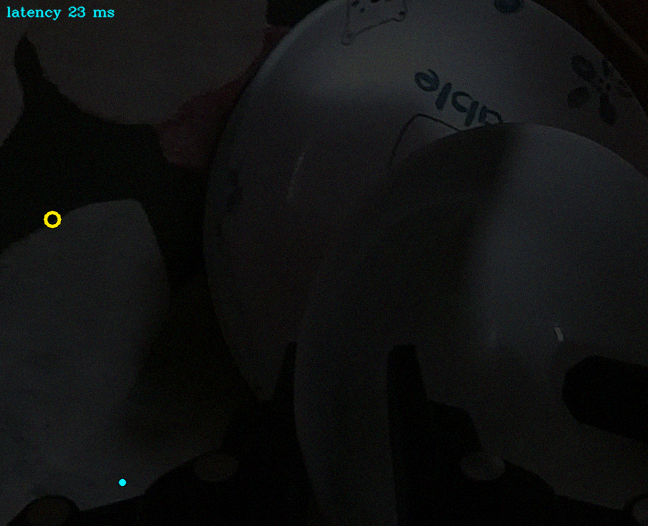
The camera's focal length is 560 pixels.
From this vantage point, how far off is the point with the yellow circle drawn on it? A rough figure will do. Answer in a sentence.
Relative to the camera, the point with the yellow circle drawn on it sits at a depth of 19 centimeters.
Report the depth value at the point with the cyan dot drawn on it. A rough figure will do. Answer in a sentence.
From the lens, the point with the cyan dot drawn on it is about 19 centimeters away.
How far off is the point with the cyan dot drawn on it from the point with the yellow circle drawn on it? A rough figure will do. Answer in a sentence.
The estimated distance from the point with the cyan dot drawn on it to the point with the yellow circle drawn on it is 10 centimeters.
